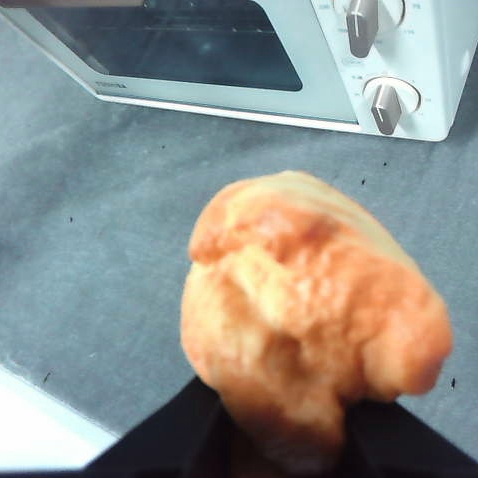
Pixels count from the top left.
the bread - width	1.8 in
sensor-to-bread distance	3.0 in
